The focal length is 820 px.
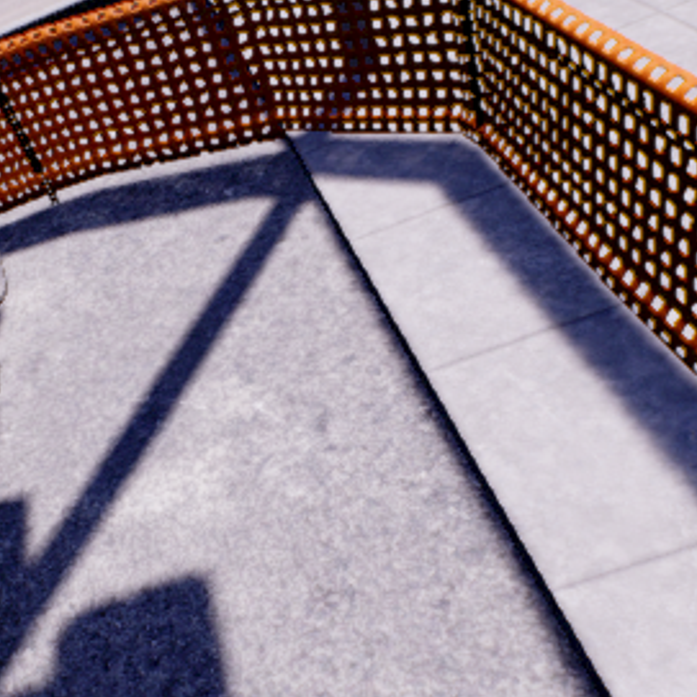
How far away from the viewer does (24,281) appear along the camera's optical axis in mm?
5764

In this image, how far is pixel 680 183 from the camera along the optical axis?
3351 millimetres

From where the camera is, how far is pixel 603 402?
11.8ft

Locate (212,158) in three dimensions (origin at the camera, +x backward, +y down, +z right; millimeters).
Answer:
(-6488, -1476, -1107)

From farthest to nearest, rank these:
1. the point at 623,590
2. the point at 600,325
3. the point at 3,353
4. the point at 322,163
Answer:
the point at 322,163 > the point at 3,353 > the point at 600,325 > the point at 623,590

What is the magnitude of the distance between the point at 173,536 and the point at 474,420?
4.70 feet

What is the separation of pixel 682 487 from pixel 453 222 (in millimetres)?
2082

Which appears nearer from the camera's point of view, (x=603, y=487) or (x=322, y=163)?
(x=603, y=487)

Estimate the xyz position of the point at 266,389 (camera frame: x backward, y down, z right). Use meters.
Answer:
(-4.30, 0.23, -0.45)

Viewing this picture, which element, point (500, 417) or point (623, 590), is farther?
point (500, 417)

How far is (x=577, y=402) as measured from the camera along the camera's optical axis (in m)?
3.61

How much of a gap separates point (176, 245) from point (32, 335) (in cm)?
117

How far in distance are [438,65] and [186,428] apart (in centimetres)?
275

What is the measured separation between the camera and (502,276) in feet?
14.2

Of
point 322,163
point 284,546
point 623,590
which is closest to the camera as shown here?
point 623,590

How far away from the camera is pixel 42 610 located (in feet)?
11.4

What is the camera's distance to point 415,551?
337 centimetres

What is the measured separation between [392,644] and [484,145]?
10.8 feet

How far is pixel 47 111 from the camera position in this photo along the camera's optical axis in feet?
20.3

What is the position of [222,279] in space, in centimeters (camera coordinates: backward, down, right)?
(-518, -43, -82)

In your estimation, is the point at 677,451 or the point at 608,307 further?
the point at 608,307

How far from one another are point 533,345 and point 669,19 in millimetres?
3158

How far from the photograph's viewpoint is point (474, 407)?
12.2ft
